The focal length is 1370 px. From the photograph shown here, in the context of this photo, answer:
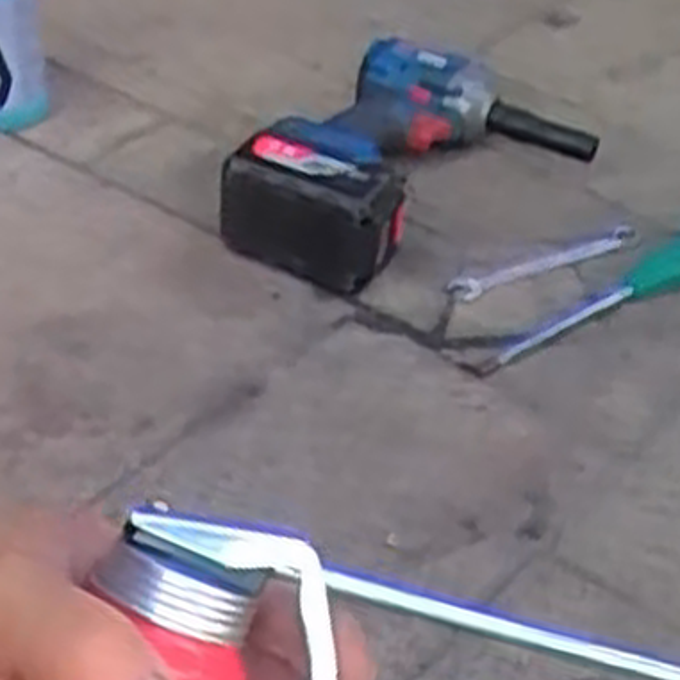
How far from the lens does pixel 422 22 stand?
3.880 feet

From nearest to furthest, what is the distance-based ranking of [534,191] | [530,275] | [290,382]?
1. [290,382]
2. [530,275]
3. [534,191]

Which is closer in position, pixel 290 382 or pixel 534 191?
pixel 290 382

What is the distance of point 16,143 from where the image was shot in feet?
3.324

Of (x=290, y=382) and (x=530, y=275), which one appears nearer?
(x=290, y=382)

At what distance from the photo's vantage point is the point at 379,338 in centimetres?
87.1

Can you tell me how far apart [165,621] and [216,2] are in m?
0.965

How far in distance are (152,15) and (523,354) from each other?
21.41 inches

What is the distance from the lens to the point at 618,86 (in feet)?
3.693

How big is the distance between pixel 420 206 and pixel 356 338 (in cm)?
14.3

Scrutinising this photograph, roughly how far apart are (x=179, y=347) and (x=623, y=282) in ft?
0.957

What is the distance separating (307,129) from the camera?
2.944 ft

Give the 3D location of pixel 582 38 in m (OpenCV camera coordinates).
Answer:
(0.208, -0.259, 1.171)

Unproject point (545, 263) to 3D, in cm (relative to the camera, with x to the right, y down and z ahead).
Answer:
(13.8, -5.2, 91.8)

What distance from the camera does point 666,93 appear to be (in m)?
1.123

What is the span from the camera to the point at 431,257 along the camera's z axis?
0.926 meters

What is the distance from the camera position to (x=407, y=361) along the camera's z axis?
0.858 metres

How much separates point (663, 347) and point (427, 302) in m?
0.153

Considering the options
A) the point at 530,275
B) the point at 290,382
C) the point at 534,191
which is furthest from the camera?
the point at 534,191

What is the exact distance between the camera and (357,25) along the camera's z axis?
113.8 centimetres

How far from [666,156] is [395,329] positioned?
10.46 inches

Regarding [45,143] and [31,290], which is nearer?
[31,290]

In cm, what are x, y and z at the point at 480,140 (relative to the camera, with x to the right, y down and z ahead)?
(10.4, -14.8, 101.3)
